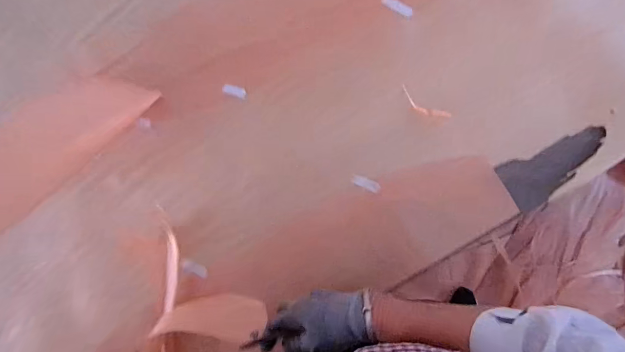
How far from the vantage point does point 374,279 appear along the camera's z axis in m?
0.489

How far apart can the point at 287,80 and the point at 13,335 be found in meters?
0.590

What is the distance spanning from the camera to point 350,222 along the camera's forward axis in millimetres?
505

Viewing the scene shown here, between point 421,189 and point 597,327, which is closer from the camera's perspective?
point 597,327

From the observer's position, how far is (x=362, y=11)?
0.517 metres

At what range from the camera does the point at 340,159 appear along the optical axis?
508 millimetres

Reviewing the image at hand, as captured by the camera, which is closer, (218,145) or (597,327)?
(597,327)

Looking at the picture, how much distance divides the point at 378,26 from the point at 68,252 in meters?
0.597

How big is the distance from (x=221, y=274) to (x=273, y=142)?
21.8 cm

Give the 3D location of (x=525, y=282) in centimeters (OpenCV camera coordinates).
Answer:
(72.1, 36.0, 110.1)

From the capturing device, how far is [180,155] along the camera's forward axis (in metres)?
0.523

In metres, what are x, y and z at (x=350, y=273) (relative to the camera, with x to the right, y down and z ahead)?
(0.057, 0.146, 0.495)

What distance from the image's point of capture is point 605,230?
1.102m

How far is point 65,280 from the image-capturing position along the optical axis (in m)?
0.532

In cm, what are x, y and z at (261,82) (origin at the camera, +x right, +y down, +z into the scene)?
(-7.8, -14.5, 52.3)

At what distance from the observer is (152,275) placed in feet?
1.625

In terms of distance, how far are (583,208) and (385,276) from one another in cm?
101.9

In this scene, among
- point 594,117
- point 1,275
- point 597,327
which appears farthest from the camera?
point 1,275

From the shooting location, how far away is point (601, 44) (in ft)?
1.577

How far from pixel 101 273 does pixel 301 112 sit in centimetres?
40.3

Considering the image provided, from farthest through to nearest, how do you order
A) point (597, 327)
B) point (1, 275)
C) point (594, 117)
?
point (1, 275) → point (594, 117) → point (597, 327)

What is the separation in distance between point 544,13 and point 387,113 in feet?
0.915

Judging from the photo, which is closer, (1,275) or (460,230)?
(460,230)
